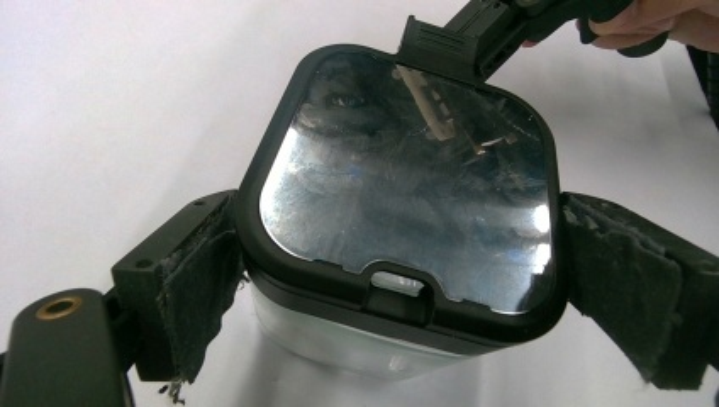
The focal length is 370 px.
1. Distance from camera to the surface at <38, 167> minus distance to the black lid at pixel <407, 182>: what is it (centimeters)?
About 7 cm further away.
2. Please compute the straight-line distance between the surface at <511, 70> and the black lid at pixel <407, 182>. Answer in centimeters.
Best guess: 22 cm.
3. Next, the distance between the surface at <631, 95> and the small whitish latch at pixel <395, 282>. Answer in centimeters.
Close to 30 cm.
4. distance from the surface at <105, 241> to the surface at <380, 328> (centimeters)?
I get 13 cm.
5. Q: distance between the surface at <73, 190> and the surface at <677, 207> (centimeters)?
Best guess: 33 cm.
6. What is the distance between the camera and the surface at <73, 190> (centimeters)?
About 16 cm.
